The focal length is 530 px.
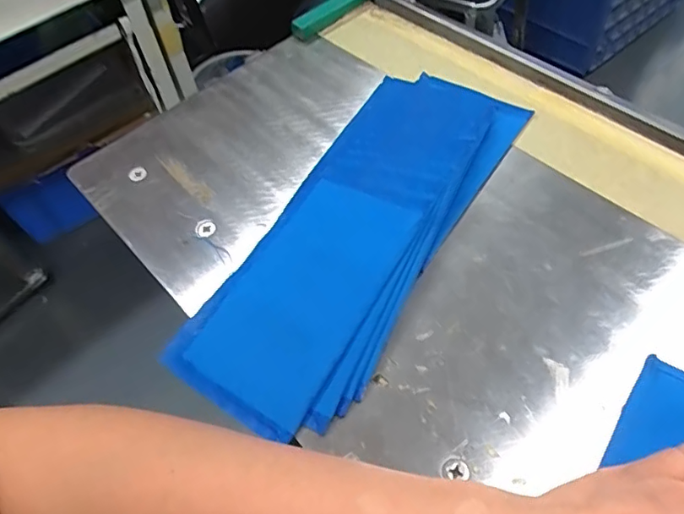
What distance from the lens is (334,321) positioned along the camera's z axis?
0.867 ft

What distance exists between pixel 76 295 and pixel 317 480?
4.644 feet

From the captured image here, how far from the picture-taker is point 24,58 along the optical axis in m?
0.964

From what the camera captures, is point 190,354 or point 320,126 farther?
point 320,126

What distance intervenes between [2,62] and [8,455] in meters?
0.939

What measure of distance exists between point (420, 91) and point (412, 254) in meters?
0.153

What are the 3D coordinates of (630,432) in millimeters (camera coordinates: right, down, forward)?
(127, 77, 233)

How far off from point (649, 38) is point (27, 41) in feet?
6.716

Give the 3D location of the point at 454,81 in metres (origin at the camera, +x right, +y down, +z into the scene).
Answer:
(0.082, -0.127, 0.384)

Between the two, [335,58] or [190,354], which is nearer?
[190,354]

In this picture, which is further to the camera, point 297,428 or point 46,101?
point 46,101

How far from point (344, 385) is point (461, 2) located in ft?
4.080

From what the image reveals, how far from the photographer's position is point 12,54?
92.3cm

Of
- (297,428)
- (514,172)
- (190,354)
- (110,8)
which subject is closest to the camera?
(297,428)

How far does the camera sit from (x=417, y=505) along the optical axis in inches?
7.27

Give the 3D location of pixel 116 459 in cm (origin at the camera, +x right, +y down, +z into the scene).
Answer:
(-8.9, 8.0, 20.8)

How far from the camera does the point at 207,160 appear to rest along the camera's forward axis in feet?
1.179

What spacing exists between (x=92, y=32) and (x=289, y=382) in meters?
1.013

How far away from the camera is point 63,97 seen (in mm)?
1262

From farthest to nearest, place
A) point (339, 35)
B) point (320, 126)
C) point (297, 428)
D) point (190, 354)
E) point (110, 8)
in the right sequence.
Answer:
point (110, 8) → point (339, 35) → point (320, 126) → point (190, 354) → point (297, 428)

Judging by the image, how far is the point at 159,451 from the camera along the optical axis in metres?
0.211

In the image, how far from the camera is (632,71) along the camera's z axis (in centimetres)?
192.1

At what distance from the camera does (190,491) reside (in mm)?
196
